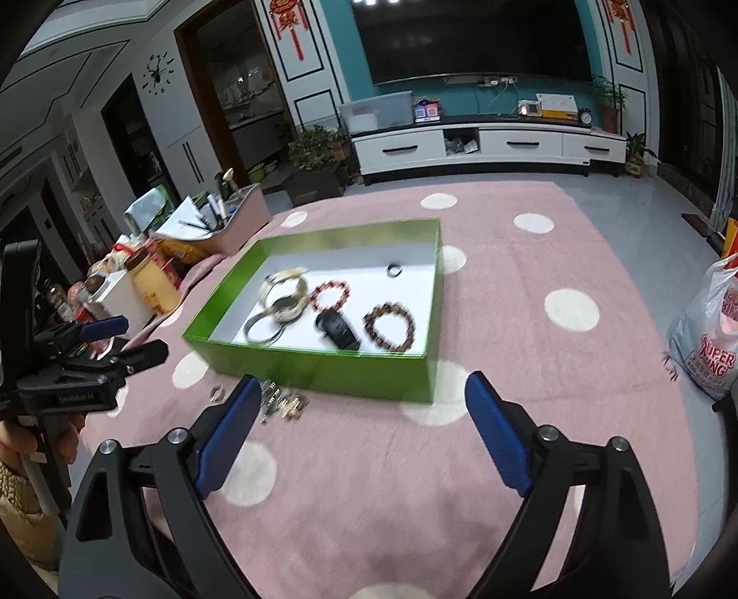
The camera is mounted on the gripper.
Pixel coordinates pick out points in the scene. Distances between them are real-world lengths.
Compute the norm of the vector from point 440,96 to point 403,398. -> About 212.4 cm apart.
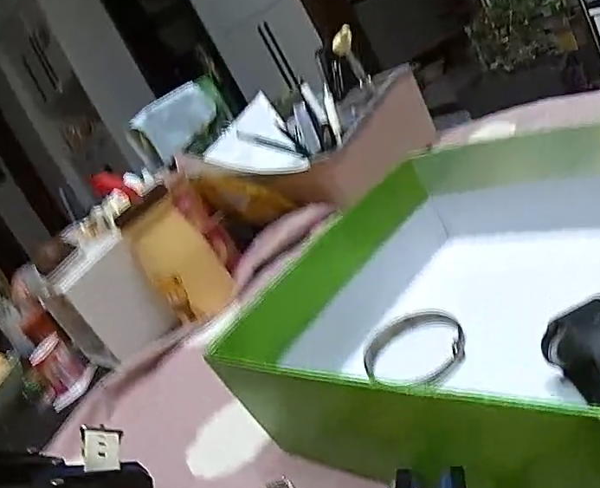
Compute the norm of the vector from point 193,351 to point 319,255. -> About 21.7 cm apart.
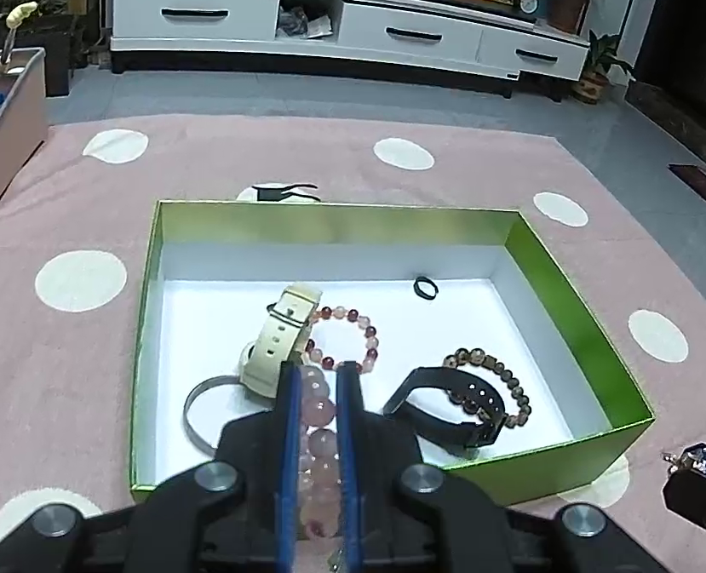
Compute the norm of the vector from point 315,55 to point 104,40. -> About 81.0 cm apart.
